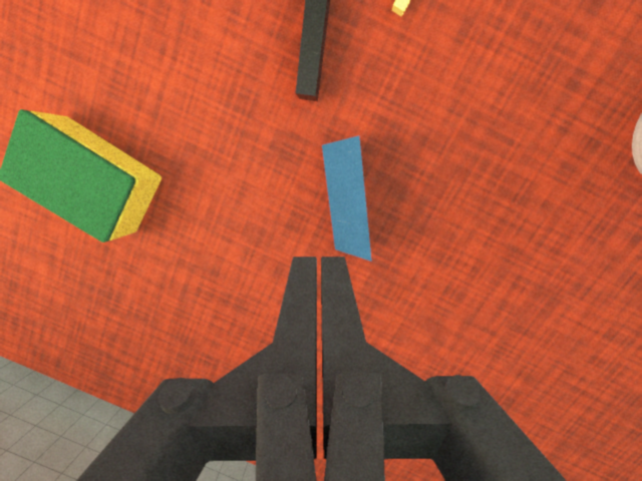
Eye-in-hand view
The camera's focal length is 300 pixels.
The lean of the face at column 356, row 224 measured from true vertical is 34 degrees.
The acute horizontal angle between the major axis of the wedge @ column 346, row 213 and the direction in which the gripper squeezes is 83 degrees.
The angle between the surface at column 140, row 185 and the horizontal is 89 degrees.
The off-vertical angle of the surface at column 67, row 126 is 0 degrees.
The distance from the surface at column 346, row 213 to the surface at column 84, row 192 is 209 mm.
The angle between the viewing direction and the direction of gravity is 15 degrees.
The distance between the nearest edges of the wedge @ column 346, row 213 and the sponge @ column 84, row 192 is 147 mm.
